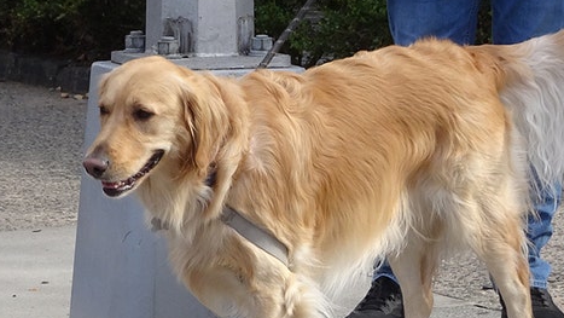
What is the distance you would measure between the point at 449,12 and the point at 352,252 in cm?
125

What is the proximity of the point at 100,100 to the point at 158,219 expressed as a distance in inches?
14.7

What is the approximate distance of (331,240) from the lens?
4.25 meters

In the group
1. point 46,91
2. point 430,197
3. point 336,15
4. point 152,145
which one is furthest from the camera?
point 46,91

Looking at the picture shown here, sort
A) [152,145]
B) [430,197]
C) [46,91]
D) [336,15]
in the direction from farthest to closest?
[46,91]
[336,15]
[430,197]
[152,145]

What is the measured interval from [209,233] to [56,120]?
636 centimetres

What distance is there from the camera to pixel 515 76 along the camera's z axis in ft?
15.3

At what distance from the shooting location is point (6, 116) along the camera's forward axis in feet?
33.8

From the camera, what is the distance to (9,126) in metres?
9.91

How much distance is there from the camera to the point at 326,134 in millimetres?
4153

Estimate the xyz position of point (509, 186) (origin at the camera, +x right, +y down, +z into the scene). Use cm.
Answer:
(73, 9, 465)

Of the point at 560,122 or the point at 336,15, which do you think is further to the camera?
the point at 336,15

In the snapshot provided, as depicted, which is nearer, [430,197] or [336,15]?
[430,197]

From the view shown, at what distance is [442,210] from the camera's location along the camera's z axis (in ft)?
14.9

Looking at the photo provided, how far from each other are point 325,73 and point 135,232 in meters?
0.80

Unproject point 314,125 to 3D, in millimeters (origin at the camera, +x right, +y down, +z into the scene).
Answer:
(94, -97, 4128)

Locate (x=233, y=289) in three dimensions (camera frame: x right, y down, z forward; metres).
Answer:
(-0.14, 0.37, 4.00)

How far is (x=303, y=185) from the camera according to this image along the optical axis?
4065mm

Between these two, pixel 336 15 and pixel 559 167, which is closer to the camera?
pixel 559 167

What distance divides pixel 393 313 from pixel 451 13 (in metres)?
1.10

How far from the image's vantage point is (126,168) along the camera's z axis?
364 centimetres

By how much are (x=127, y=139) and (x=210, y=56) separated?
1028mm

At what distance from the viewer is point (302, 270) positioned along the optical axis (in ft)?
13.4
